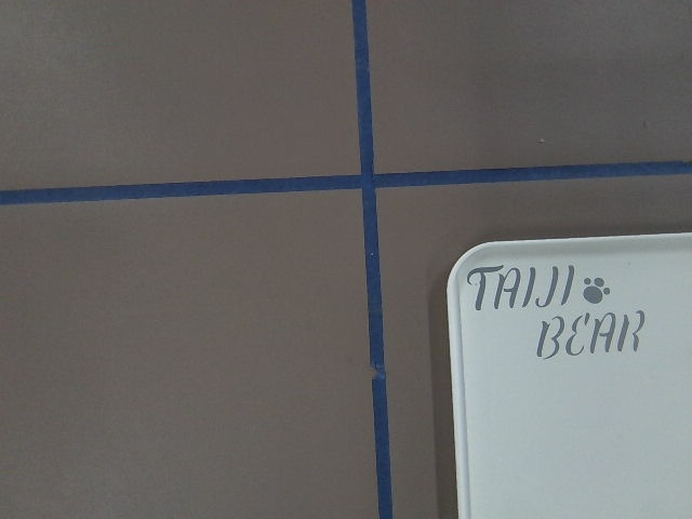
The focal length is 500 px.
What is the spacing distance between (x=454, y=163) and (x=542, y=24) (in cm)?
12.0

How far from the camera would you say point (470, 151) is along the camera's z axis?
0.361 m

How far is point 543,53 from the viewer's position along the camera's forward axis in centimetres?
36.3

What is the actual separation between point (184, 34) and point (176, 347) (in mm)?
220

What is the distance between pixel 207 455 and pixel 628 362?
308 mm

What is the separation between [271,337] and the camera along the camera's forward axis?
355 mm

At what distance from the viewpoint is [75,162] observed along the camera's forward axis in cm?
34.9

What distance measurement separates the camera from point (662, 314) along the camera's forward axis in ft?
1.193

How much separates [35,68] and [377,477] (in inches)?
14.72

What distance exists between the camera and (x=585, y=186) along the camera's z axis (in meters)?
0.364

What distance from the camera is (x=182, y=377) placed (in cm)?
35.2

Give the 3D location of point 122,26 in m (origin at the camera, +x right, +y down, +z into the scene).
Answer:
(-0.157, -0.165, 0.351)

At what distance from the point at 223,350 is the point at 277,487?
0.103 metres

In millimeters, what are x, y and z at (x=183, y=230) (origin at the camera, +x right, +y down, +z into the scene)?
(-114, -22, 352)

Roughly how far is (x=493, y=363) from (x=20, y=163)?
0.360 meters

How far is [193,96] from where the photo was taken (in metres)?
0.353

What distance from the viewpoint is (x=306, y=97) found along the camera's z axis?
1.168ft

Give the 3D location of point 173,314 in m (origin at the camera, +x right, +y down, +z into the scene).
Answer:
(-0.121, 0.036, 0.352)
